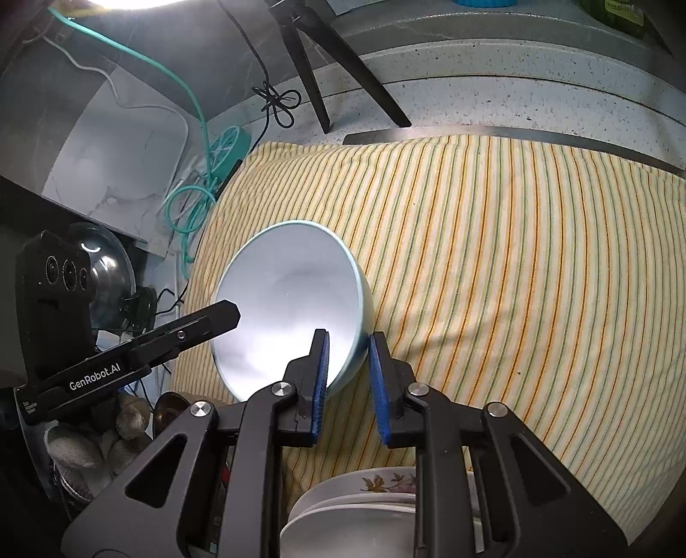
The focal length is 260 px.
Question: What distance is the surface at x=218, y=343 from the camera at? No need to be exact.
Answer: 15 cm

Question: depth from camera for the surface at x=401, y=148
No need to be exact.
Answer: 20 cm

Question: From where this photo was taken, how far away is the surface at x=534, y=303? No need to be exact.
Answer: 12 cm

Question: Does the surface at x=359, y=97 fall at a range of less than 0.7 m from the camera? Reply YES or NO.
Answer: YES

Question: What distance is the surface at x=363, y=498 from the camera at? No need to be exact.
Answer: 10 cm

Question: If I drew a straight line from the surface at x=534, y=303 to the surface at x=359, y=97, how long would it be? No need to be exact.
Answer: 32 cm

